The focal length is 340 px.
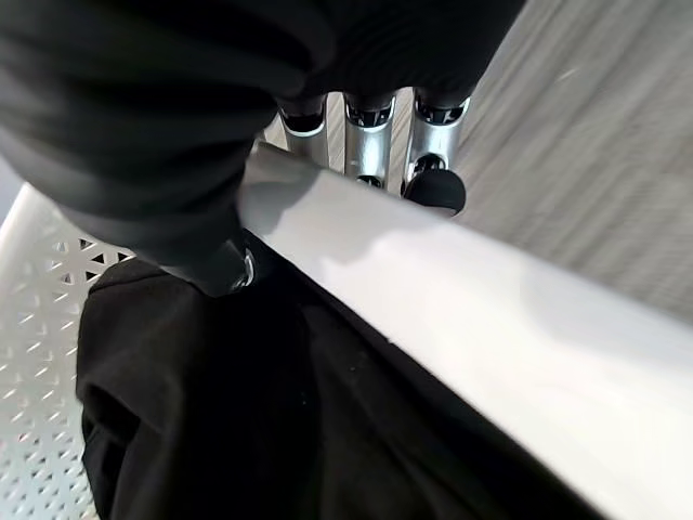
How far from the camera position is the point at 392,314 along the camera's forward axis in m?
0.08

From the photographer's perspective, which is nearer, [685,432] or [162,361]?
[685,432]

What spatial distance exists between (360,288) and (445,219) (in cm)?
2.2

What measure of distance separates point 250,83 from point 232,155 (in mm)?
15

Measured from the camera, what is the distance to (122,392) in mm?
112

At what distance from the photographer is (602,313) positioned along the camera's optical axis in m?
0.06

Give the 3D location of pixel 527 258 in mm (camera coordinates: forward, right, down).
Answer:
(61, 35, -3)

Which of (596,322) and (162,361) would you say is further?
(162,361)

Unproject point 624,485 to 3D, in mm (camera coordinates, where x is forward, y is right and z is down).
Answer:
(64, 56, 40)

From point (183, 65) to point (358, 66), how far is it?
2.9 cm

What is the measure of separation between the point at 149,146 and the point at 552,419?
0.321 ft

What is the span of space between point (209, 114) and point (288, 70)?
0.055ft

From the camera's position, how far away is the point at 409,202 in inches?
2.68

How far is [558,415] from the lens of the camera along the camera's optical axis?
7.1cm

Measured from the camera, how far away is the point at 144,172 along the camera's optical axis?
0.07 m

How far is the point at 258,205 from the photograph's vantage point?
0.08 metres

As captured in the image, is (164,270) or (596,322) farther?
(164,270)

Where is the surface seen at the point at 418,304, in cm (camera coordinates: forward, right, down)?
(7.7, 2.0, 0.6)

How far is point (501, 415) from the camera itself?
7.5 cm

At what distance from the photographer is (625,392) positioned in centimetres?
6.6

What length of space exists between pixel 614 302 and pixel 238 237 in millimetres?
75
